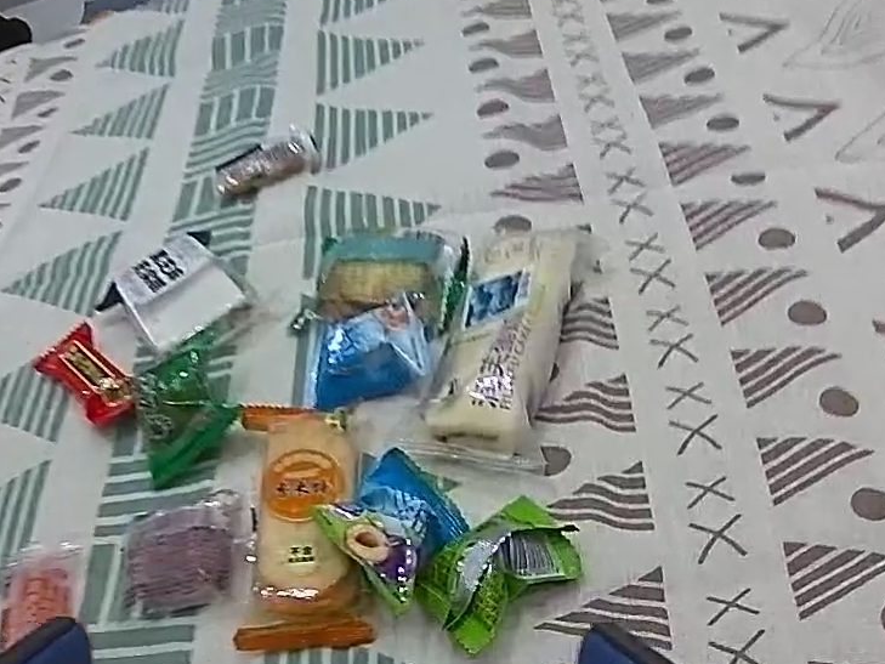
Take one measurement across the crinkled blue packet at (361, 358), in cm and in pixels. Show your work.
Physical span ≈ 3.4 cm
Endpoints: (348, 318), (375, 397)
Span in the image = √((375 − 348)² + (397 − 318)²) = 83 px
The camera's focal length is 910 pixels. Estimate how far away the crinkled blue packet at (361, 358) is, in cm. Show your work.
Depth = focal length × physical span / span in the image = 910 × 3.4 / 83 = 37.3 cm
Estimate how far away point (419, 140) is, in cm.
47.0
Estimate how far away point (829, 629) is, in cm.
25.8
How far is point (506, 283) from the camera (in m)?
0.362
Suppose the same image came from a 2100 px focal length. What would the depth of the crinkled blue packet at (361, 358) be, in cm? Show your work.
Depth = focal length × physical span / span in the image = 2100 × 3.4 / 83 = 86.0 cm
